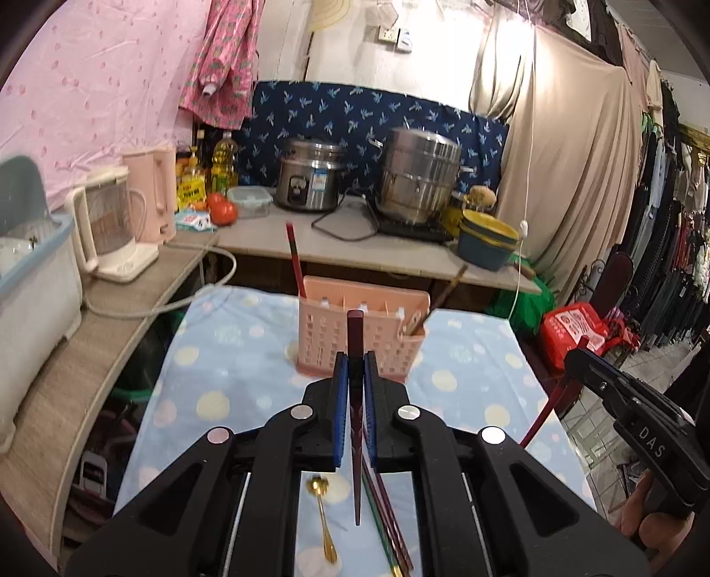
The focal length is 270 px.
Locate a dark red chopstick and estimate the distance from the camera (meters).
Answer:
(355, 337), 0.111 meters

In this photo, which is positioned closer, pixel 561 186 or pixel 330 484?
pixel 330 484

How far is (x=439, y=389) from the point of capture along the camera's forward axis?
17.06 inches

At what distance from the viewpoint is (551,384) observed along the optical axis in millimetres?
834

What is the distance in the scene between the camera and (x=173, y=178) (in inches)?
18.87

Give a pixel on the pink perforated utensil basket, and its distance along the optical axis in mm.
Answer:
[324, 342], 385 mm

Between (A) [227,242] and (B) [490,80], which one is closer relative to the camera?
(A) [227,242]

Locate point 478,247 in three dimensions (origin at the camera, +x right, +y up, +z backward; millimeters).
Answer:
(401, 133, -824)

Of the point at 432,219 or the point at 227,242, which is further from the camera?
the point at 432,219

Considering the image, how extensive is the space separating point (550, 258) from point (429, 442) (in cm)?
154.4

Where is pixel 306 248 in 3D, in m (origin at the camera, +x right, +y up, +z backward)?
(-0.132, 0.108, -0.732)

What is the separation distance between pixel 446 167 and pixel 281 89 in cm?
77.4

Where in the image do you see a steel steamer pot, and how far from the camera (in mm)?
[422, 175], 812 mm

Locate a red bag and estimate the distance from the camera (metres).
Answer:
(573, 333), 0.863 metres

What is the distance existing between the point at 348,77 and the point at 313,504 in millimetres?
1440

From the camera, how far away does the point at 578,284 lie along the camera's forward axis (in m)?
1.061

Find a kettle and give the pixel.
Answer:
[111, 231]

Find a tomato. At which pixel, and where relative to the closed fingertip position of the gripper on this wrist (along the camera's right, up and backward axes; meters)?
(222, 211), offset (-0.407, 0.269, -0.613)

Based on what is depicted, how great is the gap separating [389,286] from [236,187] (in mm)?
706

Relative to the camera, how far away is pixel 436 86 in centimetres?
102.4

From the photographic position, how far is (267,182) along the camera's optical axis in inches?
47.00

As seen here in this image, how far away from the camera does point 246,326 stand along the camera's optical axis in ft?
1.607

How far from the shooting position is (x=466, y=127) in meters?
1.026
